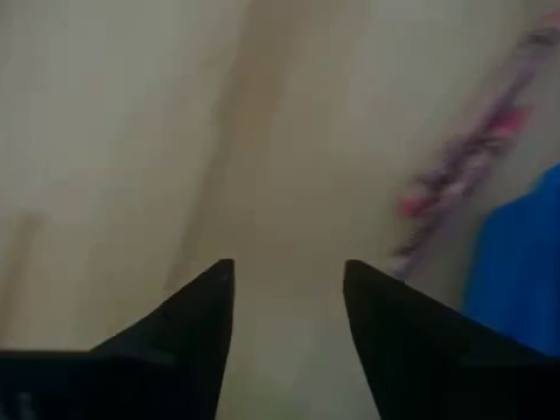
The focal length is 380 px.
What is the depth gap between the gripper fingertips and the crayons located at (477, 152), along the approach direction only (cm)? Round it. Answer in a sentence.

The axial distance from the jaws to the crayons located at (477, 152) is 4 centimetres.

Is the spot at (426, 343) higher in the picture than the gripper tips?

No.

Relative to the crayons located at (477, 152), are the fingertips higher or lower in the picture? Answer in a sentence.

In the picture, the fingertips appear lower than the crayons located at (477, 152).

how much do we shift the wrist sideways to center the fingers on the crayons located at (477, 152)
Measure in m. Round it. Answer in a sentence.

To line the gripper up with the crayons located at (477, 152), it needs to move 0.07 metres to the right.

